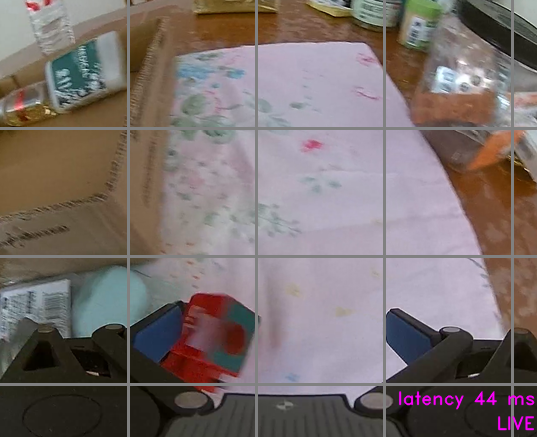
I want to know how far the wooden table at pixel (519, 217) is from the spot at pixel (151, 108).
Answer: About 32.7cm apart.
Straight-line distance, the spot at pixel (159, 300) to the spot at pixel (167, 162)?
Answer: Around 11.7cm.
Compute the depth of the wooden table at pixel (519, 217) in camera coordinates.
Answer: It's roughly 22.3cm from the lens.
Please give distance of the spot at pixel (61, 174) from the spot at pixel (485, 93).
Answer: 36.1cm or so.
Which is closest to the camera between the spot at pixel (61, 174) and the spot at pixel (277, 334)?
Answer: The spot at pixel (277, 334), by the look of it.
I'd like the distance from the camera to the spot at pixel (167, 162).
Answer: That's 25.2cm.
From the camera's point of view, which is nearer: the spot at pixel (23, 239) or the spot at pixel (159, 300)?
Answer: Closer: the spot at pixel (23, 239)
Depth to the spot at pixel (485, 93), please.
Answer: Looks like 19.3cm.
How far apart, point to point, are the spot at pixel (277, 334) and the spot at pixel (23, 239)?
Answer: I get 16.8cm.
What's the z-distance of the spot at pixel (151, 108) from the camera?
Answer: It's roughly 21.3cm from the lens.
